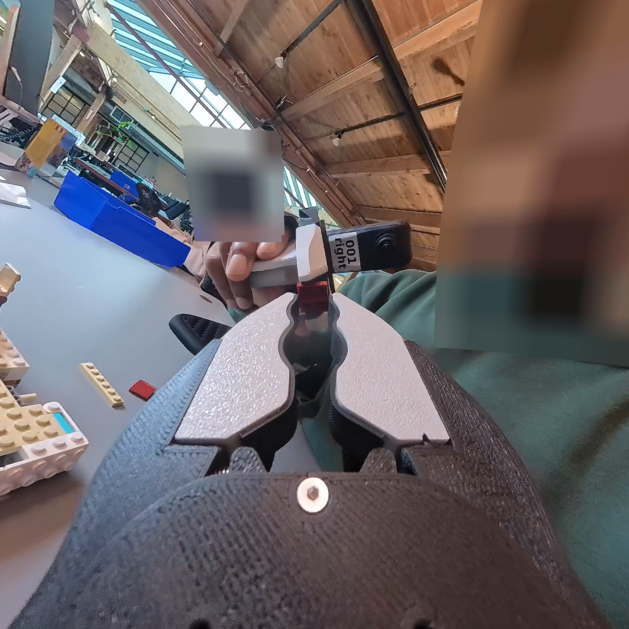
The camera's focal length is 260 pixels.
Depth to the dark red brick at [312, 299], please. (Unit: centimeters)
13.9

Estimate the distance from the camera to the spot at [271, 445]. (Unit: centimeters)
7.2

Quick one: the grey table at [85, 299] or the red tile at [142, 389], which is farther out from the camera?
grey table

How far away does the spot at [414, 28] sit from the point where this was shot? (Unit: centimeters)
236.4

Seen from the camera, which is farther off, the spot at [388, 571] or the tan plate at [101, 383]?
tan plate at [101, 383]

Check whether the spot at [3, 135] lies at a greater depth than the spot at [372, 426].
yes

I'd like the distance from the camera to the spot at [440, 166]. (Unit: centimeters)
311.7

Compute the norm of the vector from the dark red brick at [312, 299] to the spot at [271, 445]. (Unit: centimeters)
8.1

